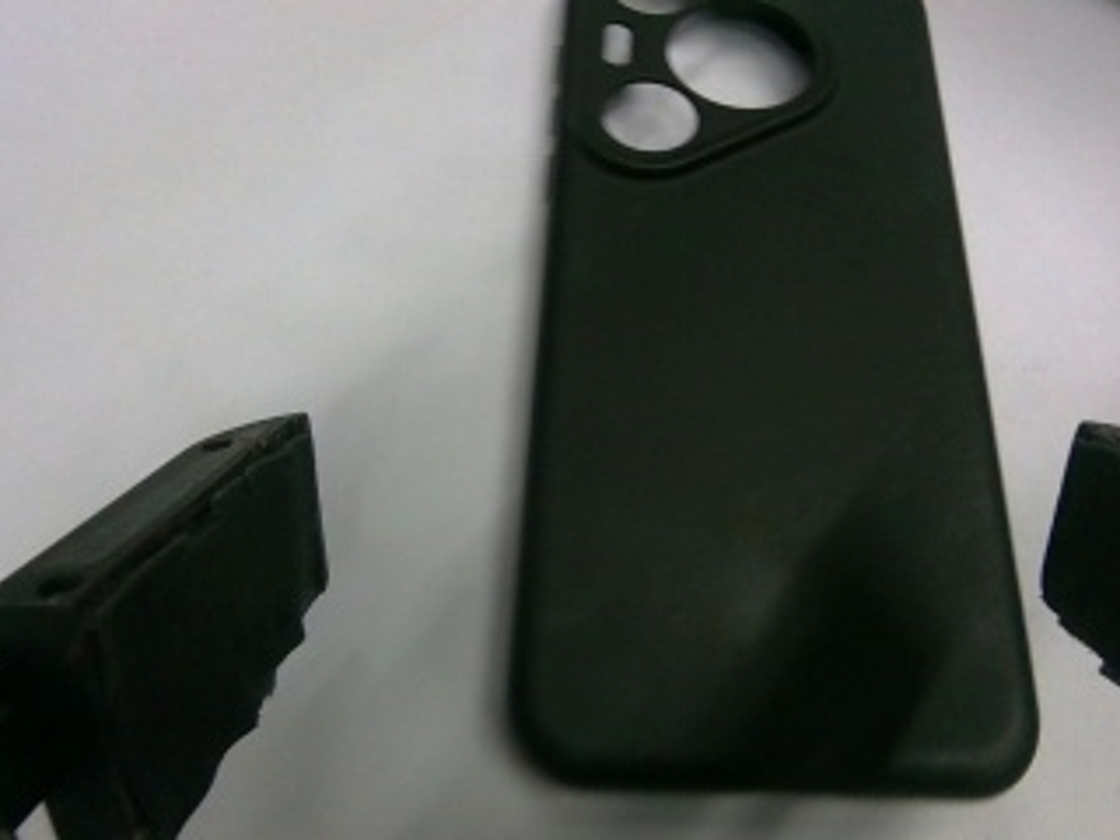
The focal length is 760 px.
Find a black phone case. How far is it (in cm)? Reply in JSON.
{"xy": [768, 631], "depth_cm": 11.1}
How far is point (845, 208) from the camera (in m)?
0.141
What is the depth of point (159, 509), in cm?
6.7
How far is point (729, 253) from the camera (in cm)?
13.5
